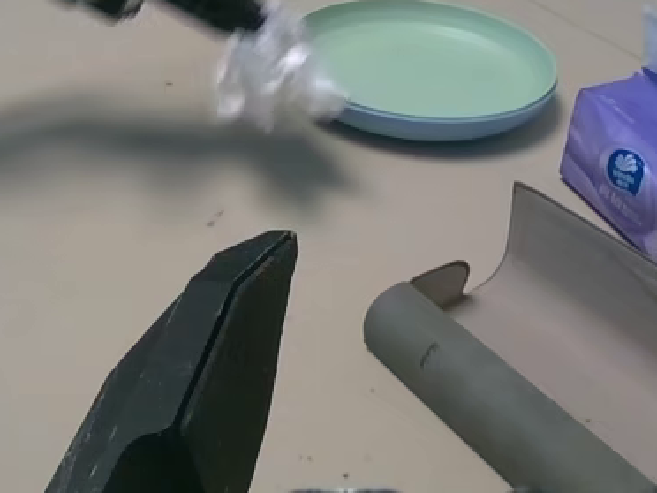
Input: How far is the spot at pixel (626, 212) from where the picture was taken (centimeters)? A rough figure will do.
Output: Around 34 centimeters
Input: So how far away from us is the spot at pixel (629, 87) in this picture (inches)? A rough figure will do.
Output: Around 14 inches
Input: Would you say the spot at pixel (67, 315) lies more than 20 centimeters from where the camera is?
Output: Yes
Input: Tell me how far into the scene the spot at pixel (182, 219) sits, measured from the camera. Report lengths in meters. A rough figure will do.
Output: Around 0.35 meters
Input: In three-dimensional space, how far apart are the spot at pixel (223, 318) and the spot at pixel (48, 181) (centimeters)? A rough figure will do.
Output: Around 31 centimeters
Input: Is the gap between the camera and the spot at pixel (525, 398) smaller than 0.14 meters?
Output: No
